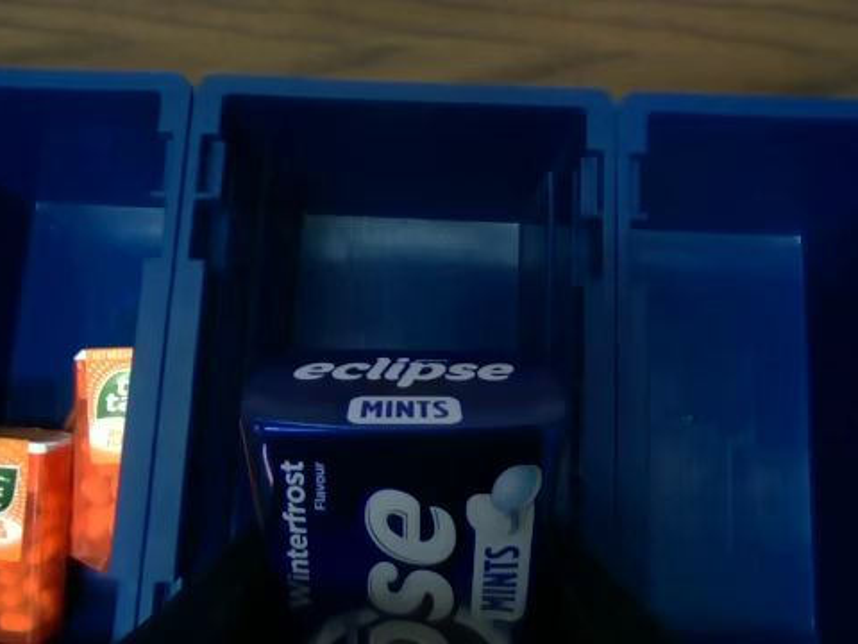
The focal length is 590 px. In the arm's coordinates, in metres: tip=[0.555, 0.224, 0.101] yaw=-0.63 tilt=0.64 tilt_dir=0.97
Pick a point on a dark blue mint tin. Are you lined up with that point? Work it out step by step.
Dark blue mint tin: pixel (404, 492)
Spot straight below the gripper: (420, 507)
Offset right in the image: about -0.001 m
Offset up in the image: about 0.008 m
Image right, in the arm's axes = (cos(yaw), sin(yaw)) = (cos(-0.63), sin(-0.63)) = (0.808, -0.589)
Image up, in the arm's axes = (-sin(yaw), cos(yaw)) = (0.589, 0.808)
Move = offset right * image right + offset up * image up = -0.001 * (0.808, -0.589) + 0.008 * (0.589, 0.808) = (0.004, 0.007) m
Goal = tip + move = (0.555, 0.224) + (0.004, 0.007) = (0.559, 0.231) m
Length of the move = sqrt(0.004^2 + 0.007^2) = 0.008 m
Lined up (within 0.02 m)? 0.008 < 0.02, so yes
